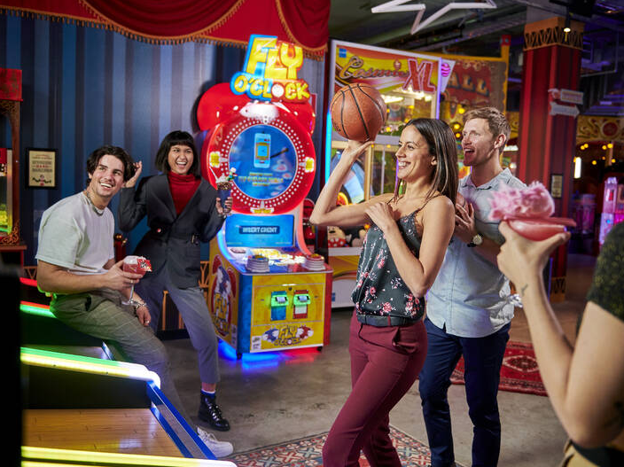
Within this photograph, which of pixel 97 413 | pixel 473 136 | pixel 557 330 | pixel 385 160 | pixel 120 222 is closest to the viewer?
pixel 557 330

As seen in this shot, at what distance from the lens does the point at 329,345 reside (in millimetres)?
4999

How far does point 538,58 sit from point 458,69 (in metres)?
1.00

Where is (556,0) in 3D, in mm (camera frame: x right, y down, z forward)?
(2813, -2686, 6556)

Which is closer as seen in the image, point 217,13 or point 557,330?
point 557,330

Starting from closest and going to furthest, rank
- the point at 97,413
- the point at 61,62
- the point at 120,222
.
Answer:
the point at 97,413 < the point at 120,222 < the point at 61,62

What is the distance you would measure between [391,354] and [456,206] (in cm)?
72

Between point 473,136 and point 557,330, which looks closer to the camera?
point 557,330

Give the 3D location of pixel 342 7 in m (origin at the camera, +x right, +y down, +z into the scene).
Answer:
(0.48, -3.55, 8.95)

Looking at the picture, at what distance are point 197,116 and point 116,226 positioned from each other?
1.15 metres

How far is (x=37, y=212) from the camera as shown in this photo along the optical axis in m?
4.42

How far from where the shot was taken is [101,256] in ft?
8.83

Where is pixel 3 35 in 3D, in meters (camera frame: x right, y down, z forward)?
(-2.27, -1.46, 4.20)

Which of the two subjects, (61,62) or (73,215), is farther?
(61,62)

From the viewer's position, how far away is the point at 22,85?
4301 mm

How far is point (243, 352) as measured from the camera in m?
4.36

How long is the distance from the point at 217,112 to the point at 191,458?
3354 millimetres

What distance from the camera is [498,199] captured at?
1114 mm

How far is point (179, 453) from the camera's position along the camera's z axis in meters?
1.69

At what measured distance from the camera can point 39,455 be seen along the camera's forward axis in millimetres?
1180

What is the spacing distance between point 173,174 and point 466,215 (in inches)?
74.8

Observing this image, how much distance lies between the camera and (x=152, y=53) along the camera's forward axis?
4742 mm

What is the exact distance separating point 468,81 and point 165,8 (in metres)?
4.19
